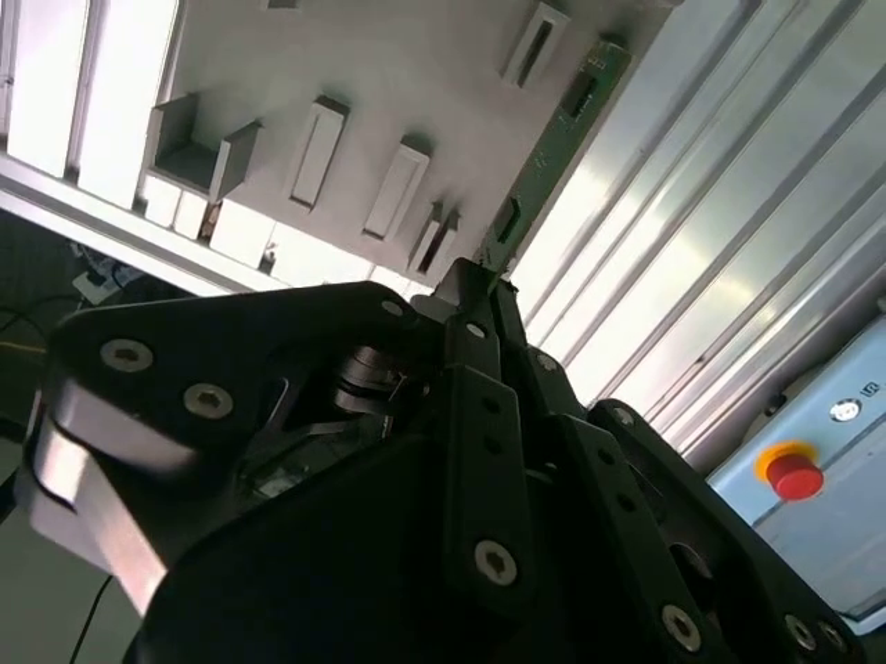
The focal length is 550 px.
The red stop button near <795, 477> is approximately 3 cm in width.
